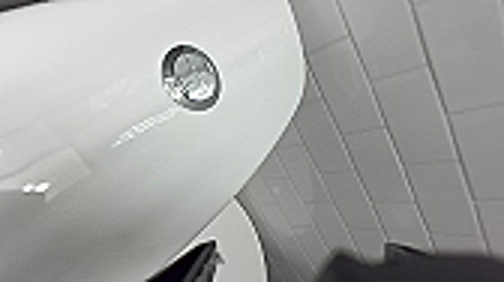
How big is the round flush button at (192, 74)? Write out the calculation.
Actual span ≈ 5.7 cm
Endpoints: (192, 46), (192, 109)
Span in the image = 109 - 46 = 63 px
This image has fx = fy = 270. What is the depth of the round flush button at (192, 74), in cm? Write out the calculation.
Depth = focal length × actual span / span in the image = 270 × 5.7 / 63 = 24.4 cm
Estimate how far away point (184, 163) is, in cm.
22.0
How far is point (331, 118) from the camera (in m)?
0.46
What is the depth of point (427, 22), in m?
0.32
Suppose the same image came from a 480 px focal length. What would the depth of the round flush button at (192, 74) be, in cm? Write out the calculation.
Depth = focal length × actual span / span in the image = 480 × 5.7 / 63 = 43.4 cm
